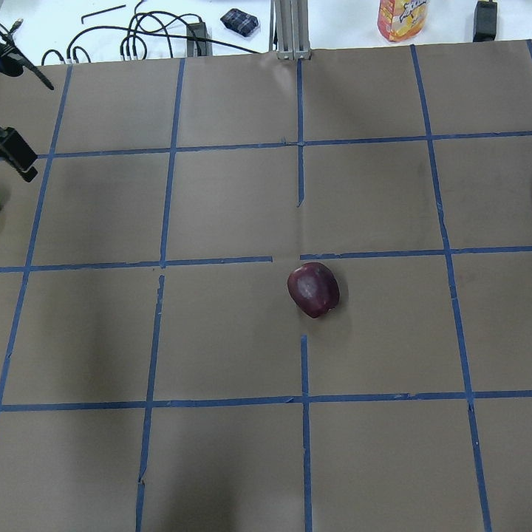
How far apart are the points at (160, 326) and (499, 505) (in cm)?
56.8
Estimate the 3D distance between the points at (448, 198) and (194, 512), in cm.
65.3
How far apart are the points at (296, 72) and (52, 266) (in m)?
0.600
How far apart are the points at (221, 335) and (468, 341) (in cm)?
39.2
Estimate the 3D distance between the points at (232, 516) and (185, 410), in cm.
16.7
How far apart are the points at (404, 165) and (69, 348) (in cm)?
66.2
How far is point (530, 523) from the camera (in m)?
0.701
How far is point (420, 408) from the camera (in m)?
0.771
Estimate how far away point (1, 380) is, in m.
0.827
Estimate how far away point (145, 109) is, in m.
1.039
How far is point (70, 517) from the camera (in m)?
0.735
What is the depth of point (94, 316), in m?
0.862
